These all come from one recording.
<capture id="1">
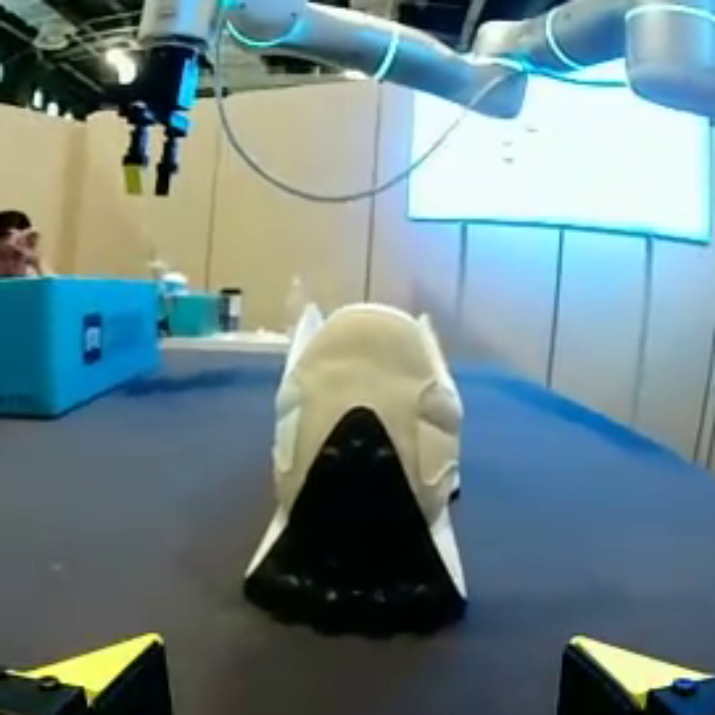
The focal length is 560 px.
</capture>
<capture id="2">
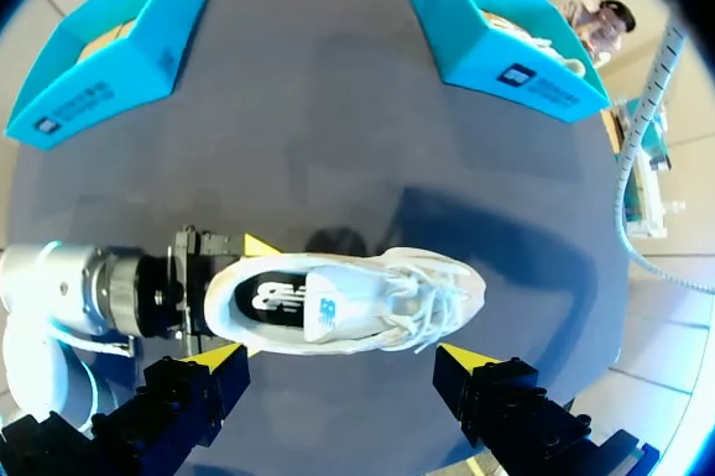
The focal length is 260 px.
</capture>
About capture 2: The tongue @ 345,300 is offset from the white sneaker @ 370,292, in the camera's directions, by 20 millimetres left, 6 millimetres down and 4 millimetres back.
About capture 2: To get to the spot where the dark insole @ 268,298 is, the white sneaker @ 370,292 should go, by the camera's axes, 95 millimetres left, 13 millimetres down and 38 millimetres forward.
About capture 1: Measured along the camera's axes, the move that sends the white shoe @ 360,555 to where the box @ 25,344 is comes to 333 millimetres left, 134 millimetres up and 262 millimetres forward.
